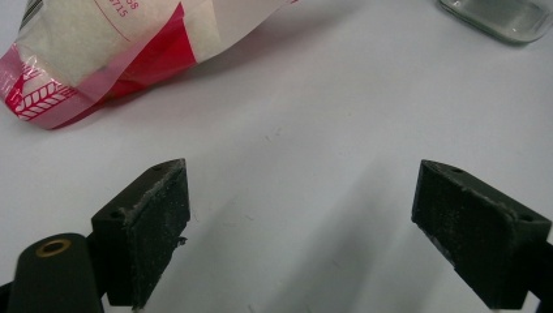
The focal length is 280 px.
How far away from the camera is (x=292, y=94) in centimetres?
15.7

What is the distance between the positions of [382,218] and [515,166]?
0.267 feet

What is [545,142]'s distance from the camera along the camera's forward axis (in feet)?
0.504

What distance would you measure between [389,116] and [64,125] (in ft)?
0.545

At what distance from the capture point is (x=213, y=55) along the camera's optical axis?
0.414 feet

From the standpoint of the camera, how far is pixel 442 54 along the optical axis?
18.3cm

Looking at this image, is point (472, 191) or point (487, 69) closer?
point (472, 191)

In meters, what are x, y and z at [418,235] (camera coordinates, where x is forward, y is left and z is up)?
(0.125, -0.063, -0.035)

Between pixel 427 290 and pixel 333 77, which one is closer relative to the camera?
pixel 427 290

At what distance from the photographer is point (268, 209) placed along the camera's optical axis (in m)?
0.125

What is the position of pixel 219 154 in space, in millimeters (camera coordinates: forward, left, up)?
(136, 27, 1)

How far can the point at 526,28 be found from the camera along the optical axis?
200 mm

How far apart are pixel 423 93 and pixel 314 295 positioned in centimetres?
12.8

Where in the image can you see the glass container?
(501, 16)

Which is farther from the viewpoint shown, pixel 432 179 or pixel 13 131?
pixel 13 131

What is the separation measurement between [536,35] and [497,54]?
0.041 metres

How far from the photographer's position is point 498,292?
0.068 metres

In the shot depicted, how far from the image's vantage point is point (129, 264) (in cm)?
6.3
